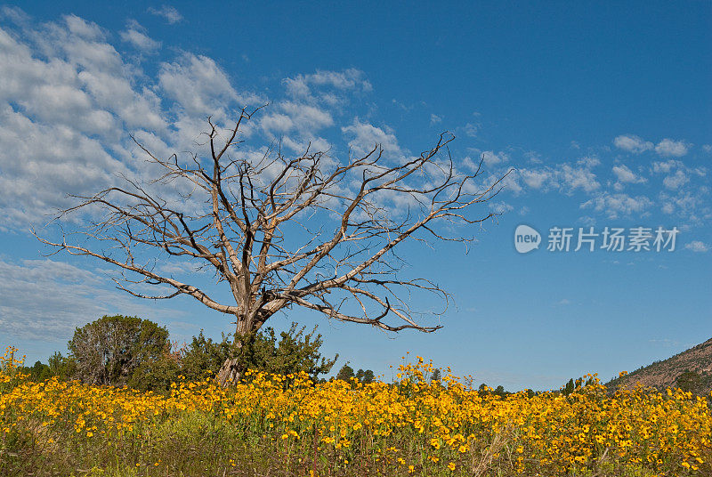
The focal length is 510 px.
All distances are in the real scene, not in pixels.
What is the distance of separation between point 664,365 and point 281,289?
70.6 m

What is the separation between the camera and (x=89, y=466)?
6516 millimetres

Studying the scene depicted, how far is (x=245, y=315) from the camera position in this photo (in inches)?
569

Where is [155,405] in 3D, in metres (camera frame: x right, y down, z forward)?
(-3.37, 2.80, 8.62)

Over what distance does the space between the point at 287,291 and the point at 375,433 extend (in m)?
9.02

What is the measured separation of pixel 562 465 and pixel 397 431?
6.64 ft

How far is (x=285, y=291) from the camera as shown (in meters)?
14.6

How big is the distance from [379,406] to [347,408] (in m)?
0.64

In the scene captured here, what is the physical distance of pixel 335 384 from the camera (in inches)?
337

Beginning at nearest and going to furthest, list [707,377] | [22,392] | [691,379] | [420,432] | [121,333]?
[420,432], [22,392], [121,333], [691,379], [707,377]

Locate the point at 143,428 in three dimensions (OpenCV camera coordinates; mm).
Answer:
(-3151, 2821, 7625)

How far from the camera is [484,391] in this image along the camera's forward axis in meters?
10.4

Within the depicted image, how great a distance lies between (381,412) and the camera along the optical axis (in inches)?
265

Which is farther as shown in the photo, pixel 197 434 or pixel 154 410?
pixel 154 410

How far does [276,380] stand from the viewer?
9.52 m

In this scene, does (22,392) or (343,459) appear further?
(22,392)

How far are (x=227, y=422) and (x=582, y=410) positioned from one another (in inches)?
202

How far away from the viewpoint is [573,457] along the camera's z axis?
20.2ft

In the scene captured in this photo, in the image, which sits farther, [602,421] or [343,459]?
[602,421]

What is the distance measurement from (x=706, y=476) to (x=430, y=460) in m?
3.24

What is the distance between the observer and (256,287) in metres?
14.5

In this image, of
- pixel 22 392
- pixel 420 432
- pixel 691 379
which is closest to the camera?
pixel 420 432

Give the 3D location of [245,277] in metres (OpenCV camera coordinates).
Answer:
(-2.99, 1.05, 13.88)
